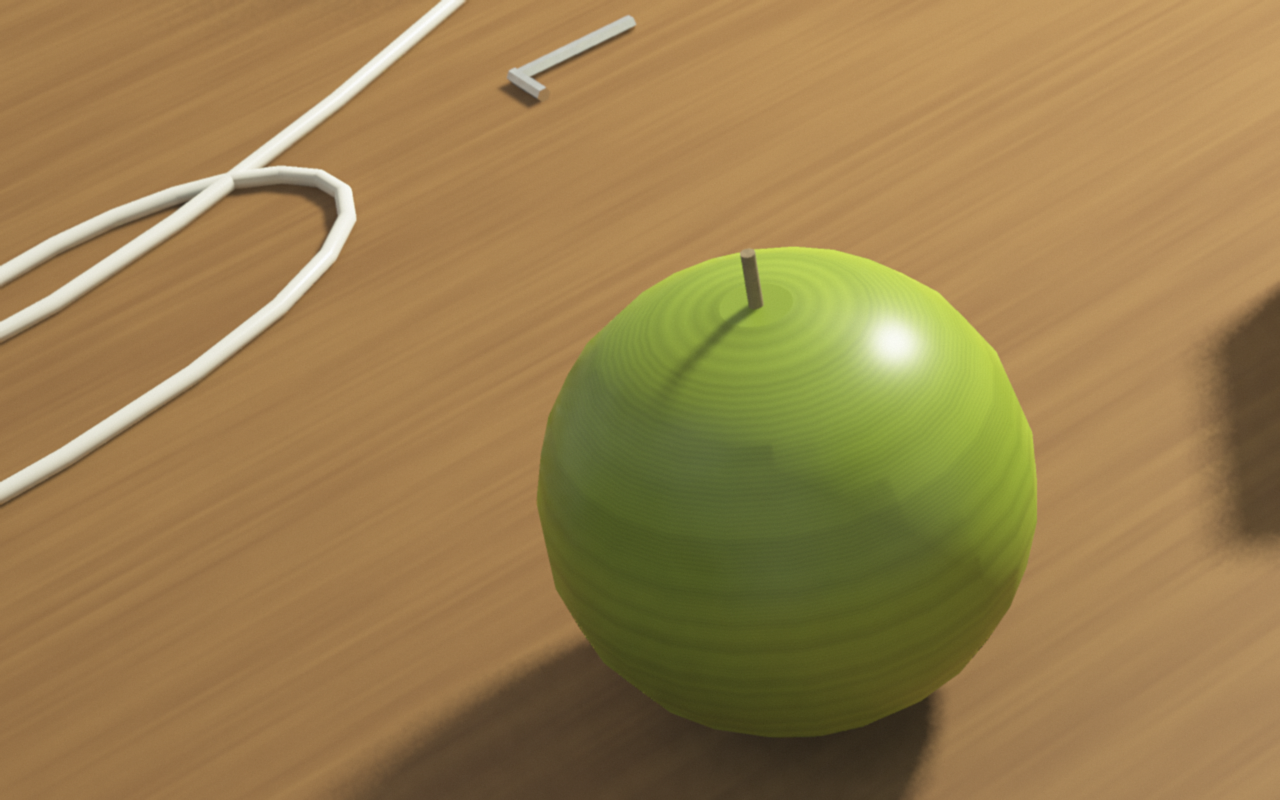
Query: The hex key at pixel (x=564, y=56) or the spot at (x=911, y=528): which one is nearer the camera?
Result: The spot at (x=911, y=528) is nearer.
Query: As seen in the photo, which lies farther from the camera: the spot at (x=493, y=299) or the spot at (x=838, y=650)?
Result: The spot at (x=493, y=299) sits farther back.
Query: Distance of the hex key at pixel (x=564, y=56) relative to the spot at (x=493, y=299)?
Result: Estimated: 3.8 inches.
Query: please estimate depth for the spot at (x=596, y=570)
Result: Approximately 19.6 inches.
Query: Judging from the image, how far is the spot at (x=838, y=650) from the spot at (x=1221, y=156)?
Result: Roughly 8.2 inches in a straight line.
